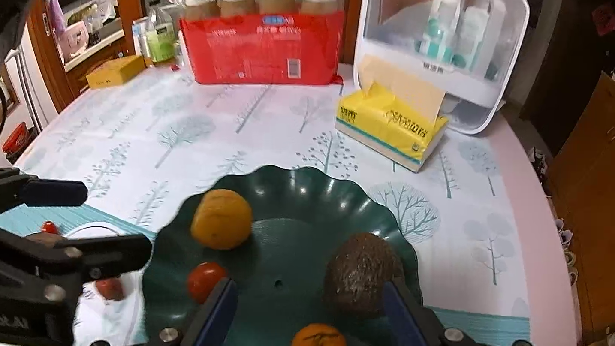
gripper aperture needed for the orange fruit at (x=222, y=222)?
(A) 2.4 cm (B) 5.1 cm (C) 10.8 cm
B
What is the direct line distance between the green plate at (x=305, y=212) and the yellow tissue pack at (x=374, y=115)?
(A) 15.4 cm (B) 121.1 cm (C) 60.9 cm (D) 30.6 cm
A
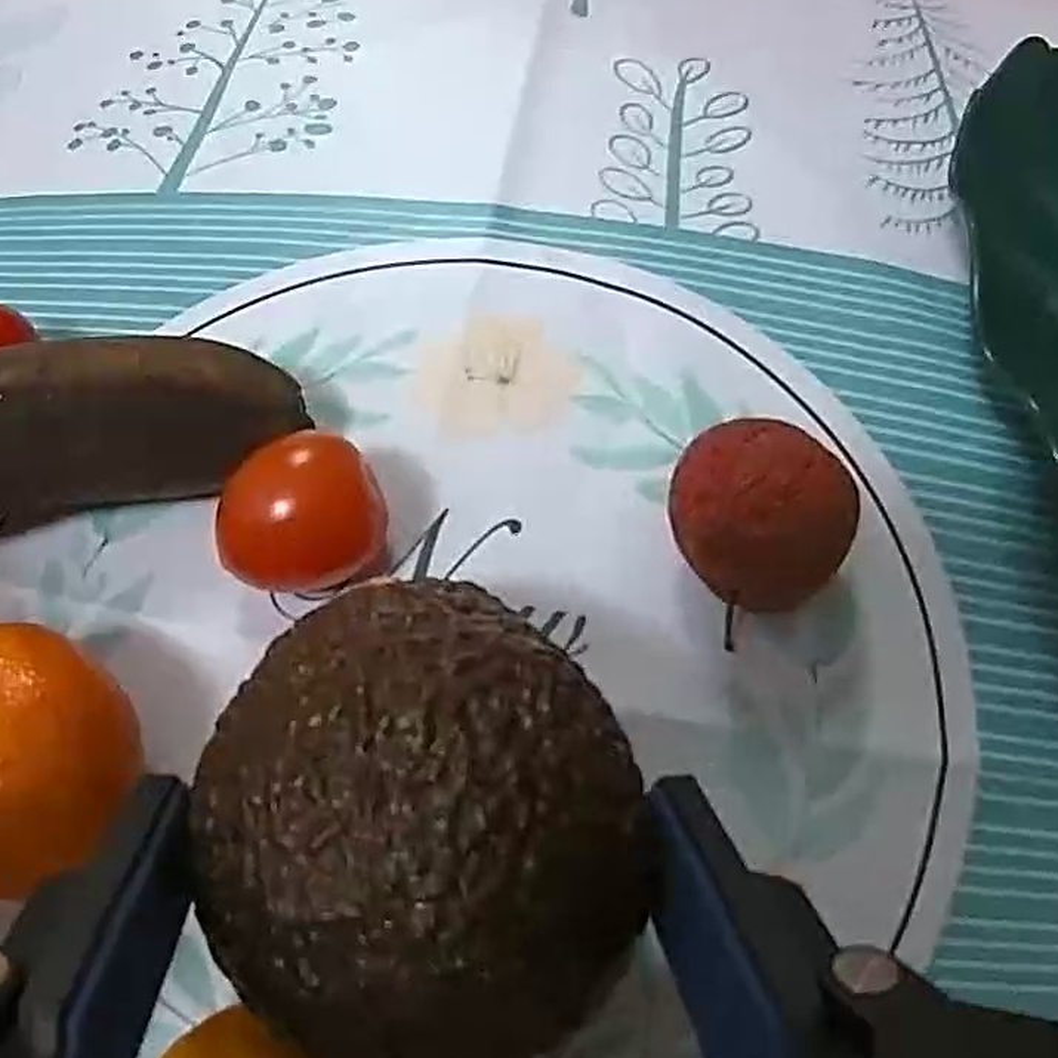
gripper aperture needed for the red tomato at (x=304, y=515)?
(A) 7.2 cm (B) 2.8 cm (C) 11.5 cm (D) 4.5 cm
B
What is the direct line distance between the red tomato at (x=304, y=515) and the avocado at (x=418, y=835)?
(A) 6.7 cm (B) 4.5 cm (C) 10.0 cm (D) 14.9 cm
A
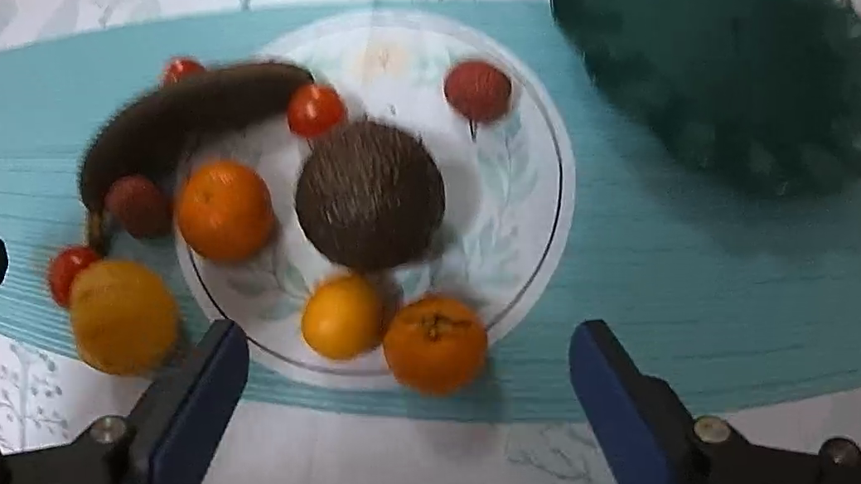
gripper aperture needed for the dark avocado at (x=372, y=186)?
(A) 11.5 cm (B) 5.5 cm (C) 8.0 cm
B
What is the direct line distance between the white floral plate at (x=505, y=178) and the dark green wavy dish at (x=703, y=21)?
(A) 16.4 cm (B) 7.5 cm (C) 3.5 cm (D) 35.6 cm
A
